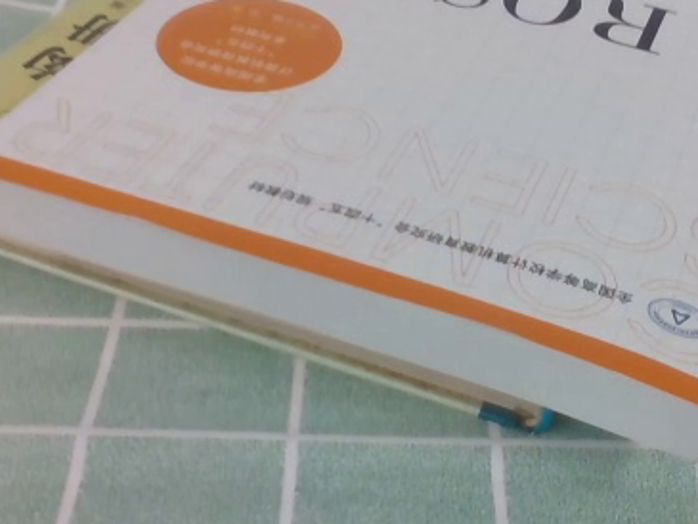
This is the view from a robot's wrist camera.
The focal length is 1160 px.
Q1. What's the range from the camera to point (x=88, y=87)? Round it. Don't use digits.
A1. thirty-two centimetres

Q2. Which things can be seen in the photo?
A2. A white book with orange markings, a pale item beneath it with a blue-green end, a yellow-green printed item at the top left, and a green surface with white grid lines.

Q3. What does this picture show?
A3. A white book with an orange stripe and an orange oval on its cover lies upside down to the camera, on top of another item on a green surface with a white grid.

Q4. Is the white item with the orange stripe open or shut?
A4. It is shut.

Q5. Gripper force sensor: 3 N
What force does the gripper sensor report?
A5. 3 N

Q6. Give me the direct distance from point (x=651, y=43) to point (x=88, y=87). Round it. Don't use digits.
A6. sixteen centimetres

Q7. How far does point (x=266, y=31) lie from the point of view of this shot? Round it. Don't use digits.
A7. thirty-five centimetres

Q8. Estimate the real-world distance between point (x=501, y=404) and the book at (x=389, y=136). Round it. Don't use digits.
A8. eight centimetres

